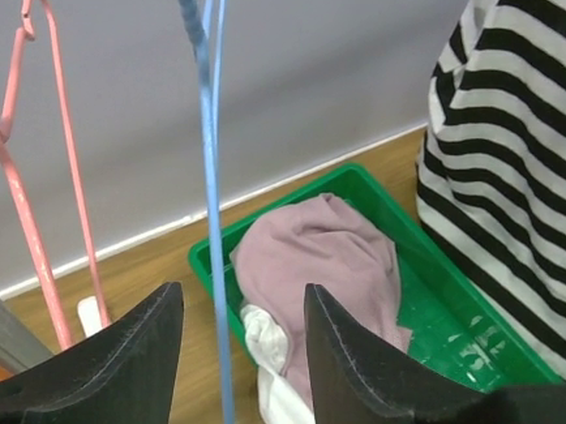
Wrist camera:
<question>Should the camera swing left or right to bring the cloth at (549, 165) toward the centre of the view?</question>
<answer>right</answer>
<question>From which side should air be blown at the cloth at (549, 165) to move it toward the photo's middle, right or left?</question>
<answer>right</answer>
